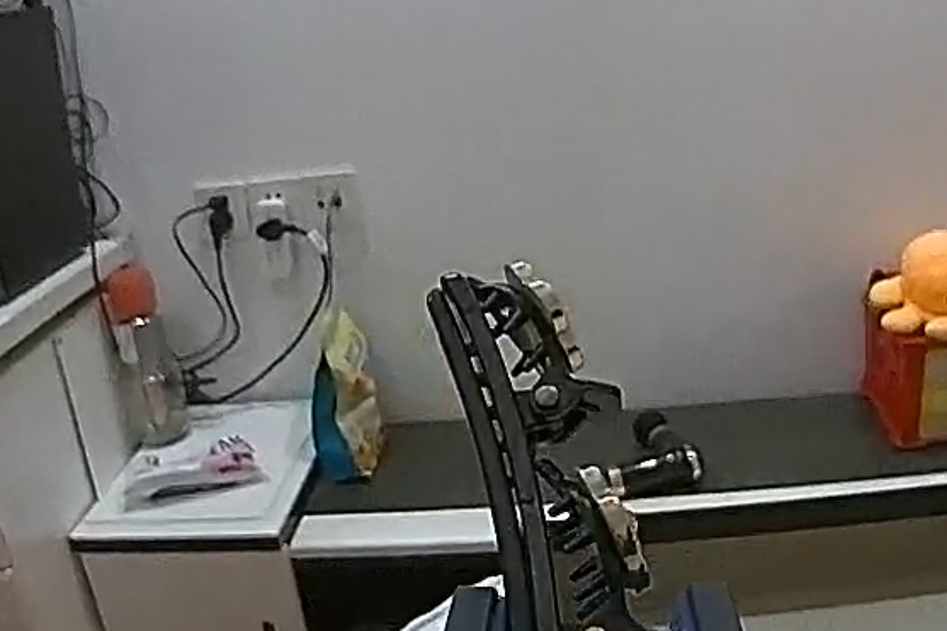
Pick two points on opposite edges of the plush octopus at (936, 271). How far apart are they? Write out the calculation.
Real span ~ 14.7 cm
Edges: (933, 230), (942, 340)
Span in pixels = sqrt((942 - 933)**2 + (340 - 230)**2) = 110 px
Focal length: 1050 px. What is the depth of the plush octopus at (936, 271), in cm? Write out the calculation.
Distance = focal length * real span / span in pixels = 1050 * 14.7 / 110 = 140.3 cm
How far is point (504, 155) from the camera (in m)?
1.443
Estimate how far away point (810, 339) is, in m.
1.538
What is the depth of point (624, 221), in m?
1.477
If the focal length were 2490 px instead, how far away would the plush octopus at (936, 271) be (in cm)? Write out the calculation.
Distance = focal length * real span / span in pixels = 2490 * 14.7 / 110 = 332.8 cm
